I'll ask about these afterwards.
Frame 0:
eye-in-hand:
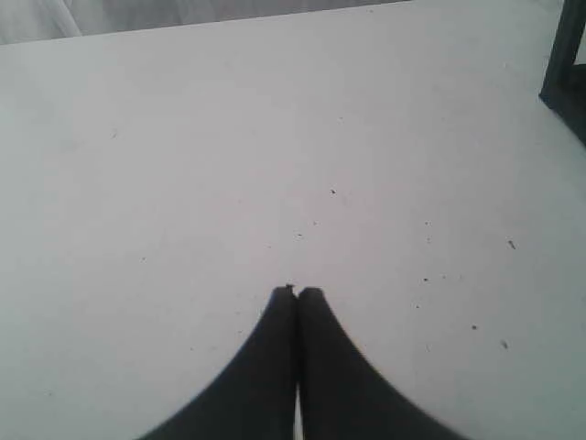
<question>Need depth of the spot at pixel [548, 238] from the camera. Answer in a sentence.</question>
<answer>From the viewpoint of this photo, the spot at pixel [548, 238] is 11.6 inches away.</answer>
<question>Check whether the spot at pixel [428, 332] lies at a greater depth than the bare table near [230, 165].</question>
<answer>No.</answer>
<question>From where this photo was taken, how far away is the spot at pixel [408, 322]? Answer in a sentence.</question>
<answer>Looking through the camera, the spot at pixel [408, 322] is about 10.3 inches away.</answer>
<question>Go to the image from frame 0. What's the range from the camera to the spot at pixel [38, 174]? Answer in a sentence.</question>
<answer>The depth at the spot at pixel [38, 174] is 16.9 inches.</answer>
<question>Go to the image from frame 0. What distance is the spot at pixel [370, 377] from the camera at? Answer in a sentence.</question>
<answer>The spot at pixel [370, 377] sits 3.0 inches from the camera.</answer>
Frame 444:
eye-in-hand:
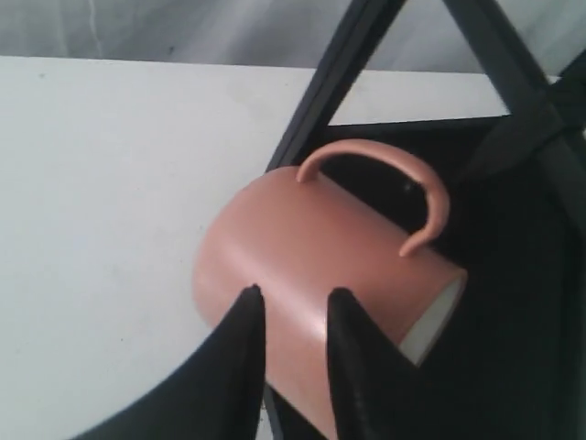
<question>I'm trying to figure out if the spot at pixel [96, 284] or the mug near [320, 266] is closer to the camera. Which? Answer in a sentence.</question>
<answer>Between the spot at pixel [96, 284] and the mug near [320, 266], the one closer to the camera is the mug near [320, 266].</answer>
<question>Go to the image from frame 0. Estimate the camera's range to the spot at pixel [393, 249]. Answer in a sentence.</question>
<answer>The spot at pixel [393, 249] is at a depth of 11.9 inches.</answer>
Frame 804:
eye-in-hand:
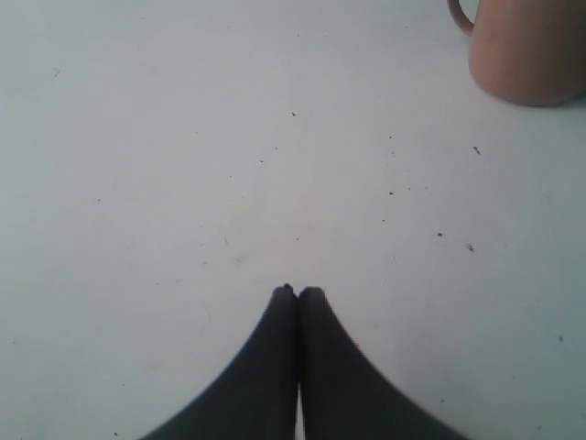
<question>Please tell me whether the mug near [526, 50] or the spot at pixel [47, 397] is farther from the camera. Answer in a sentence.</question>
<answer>Ranking the mug near [526, 50] and the spot at pixel [47, 397] by depth, the farther comes out as the mug near [526, 50].</answer>
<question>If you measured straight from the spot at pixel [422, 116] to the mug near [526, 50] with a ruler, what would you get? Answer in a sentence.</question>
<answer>Taking depth into account, the spot at pixel [422, 116] and the mug near [526, 50] are 2.8 inches apart.</answer>
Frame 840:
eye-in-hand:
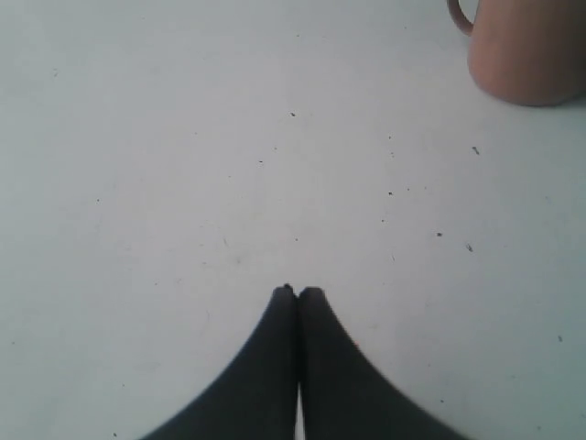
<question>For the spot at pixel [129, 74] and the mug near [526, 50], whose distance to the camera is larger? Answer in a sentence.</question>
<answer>Out of the spot at pixel [129, 74] and the mug near [526, 50], the one further from the camera is the spot at pixel [129, 74].</answer>
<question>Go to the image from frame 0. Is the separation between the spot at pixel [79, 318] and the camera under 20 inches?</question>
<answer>Yes.</answer>
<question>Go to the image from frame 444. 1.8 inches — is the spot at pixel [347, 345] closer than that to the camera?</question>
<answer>No.</answer>
